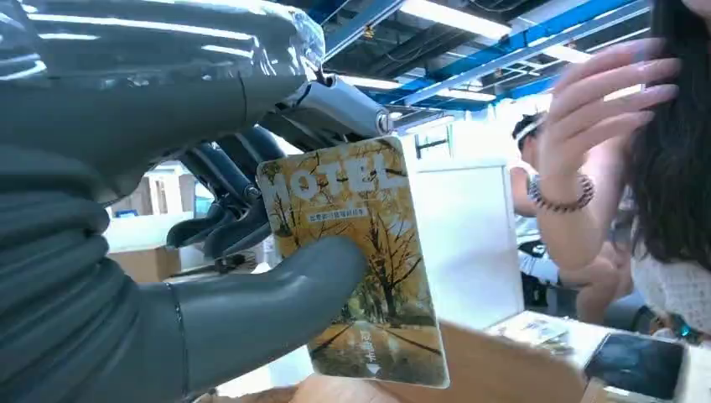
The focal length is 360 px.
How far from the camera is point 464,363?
0.593ft

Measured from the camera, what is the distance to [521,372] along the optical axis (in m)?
0.159

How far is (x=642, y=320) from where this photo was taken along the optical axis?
68.4 cm

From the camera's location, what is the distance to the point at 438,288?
48.6 centimetres
